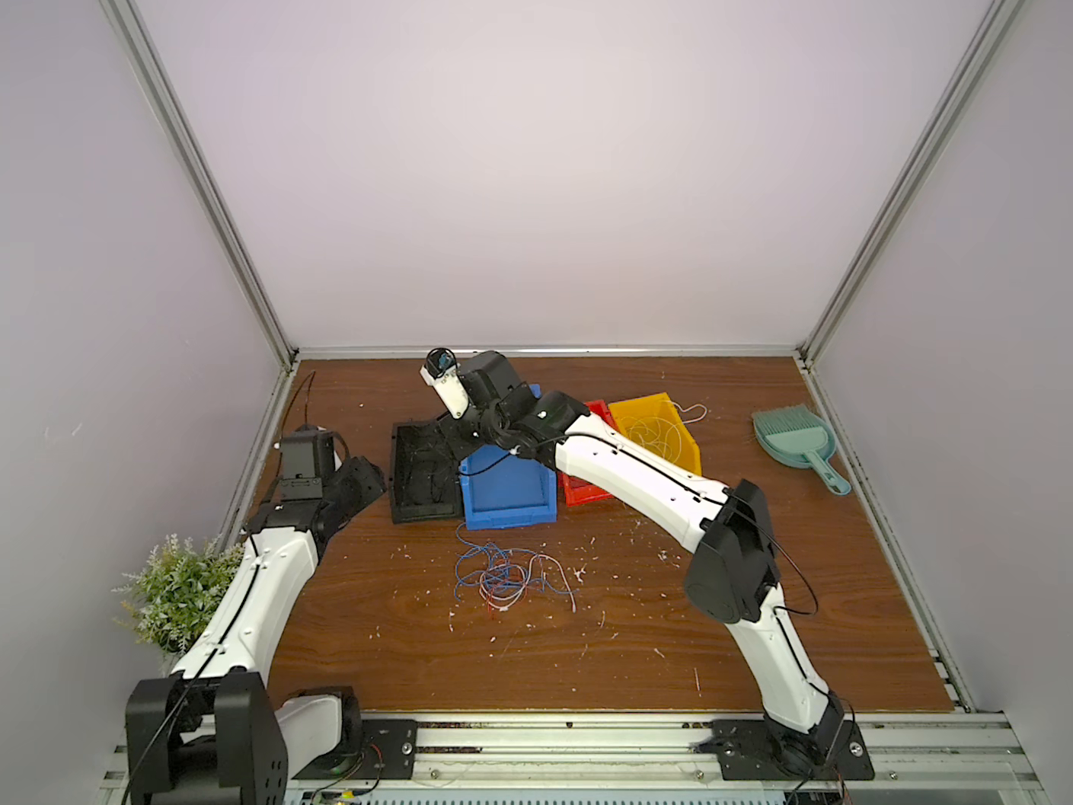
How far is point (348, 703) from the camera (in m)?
0.68
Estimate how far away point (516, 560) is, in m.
0.92
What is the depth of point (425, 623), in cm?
86.7
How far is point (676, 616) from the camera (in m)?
0.87
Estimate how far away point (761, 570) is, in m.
0.56
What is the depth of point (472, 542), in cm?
94.0
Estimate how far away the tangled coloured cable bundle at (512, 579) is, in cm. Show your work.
Edge pixels: (501, 609), (522, 549)
Real size ≈ 10.2 cm
Size in pixels = √((522 - 501)² + (609 - 549)²) = 64 px
Focal length ≈ 550 px
Depth = focal length · real size / size in pixels = 550 · 10.2 / 64 = 87.7 cm
